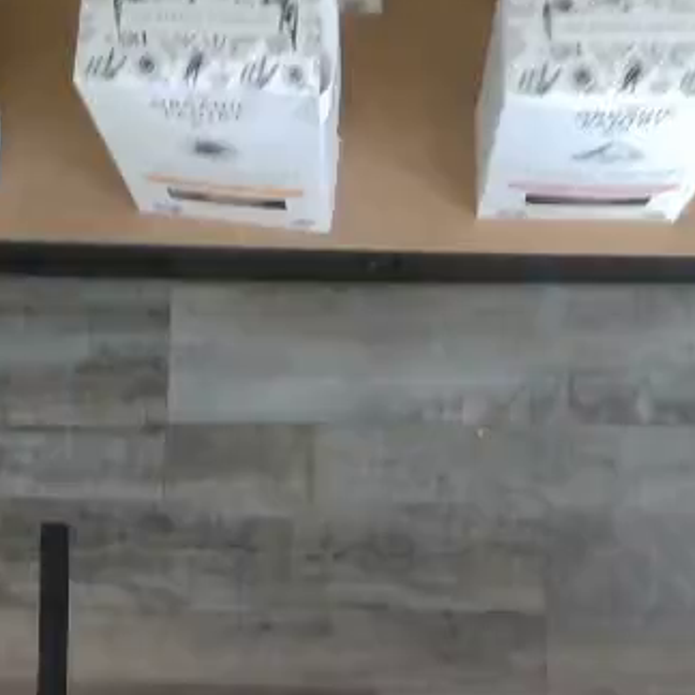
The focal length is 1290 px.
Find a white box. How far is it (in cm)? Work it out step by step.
Location: (206, 67)
Opposite edges: (75, 84), (338, 105)
Apparent size = sqrt((338 - 75)**2 + (105 - 84)**2) = 264 px
Real size ~ 12.8 cm
Depth = focal length * real size / apparent size = 1290 * 12.8 / 264 = 62.5 cm
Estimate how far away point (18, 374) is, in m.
0.862
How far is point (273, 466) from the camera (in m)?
0.842
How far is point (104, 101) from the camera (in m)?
0.641
